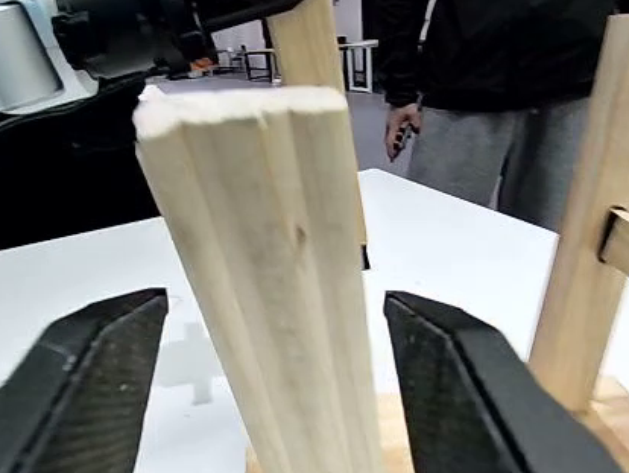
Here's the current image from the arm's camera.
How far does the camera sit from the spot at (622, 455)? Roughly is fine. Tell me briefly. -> 26 centimeters or so.
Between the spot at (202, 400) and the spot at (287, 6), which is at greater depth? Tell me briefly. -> The spot at (202, 400) is further away.
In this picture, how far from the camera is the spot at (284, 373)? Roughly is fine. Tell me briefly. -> Around 12 centimeters.
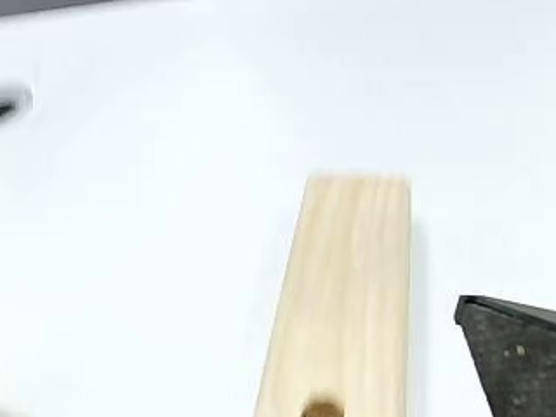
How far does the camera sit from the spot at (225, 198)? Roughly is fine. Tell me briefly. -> 22 centimeters or so.
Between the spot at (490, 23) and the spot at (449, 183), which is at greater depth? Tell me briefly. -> The spot at (490, 23) is further away.
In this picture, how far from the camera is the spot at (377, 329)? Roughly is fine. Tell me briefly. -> Around 15 centimeters.
